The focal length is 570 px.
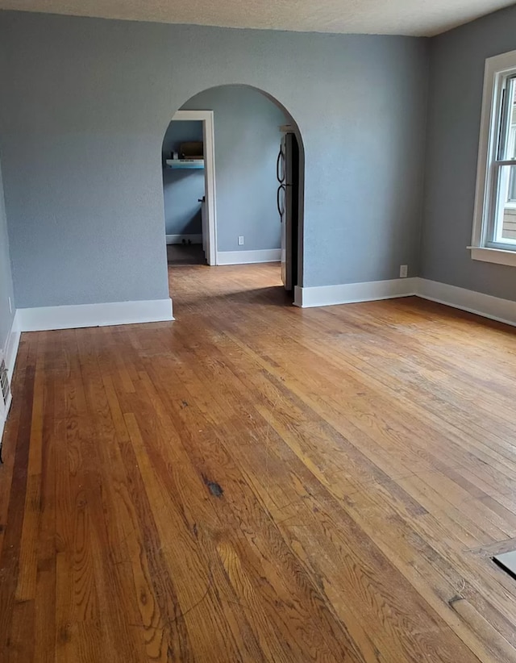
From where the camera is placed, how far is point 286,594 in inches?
66.6

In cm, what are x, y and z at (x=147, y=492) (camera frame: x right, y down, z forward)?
(-43, 64, 226)

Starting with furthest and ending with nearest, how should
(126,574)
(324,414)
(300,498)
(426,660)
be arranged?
(324,414) → (300,498) → (126,574) → (426,660)

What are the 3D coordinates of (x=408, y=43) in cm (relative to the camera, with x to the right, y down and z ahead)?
(140, -269, 534)

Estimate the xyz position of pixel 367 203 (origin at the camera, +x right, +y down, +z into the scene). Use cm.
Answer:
(106, -124, 557)

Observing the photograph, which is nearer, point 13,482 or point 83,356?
point 13,482

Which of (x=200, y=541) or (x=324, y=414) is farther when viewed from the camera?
(x=324, y=414)

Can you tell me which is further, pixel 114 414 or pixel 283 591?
pixel 114 414

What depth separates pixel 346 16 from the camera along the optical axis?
4.52 m

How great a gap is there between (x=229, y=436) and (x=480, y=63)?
3972 mm

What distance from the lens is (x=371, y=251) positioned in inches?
224

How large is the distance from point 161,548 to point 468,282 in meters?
4.15

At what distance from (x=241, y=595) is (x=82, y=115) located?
4.01 m

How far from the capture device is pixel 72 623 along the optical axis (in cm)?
158

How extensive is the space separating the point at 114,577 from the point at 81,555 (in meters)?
0.17

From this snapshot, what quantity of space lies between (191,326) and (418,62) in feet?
10.8

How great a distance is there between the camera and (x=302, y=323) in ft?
16.3

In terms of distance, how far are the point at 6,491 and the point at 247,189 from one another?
6544 millimetres

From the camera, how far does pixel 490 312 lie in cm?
495

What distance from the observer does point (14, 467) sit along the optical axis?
248 cm

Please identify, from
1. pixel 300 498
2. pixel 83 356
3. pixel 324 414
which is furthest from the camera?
pixel 83 356

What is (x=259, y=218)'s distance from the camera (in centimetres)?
837

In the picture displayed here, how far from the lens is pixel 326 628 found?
5.11 ft
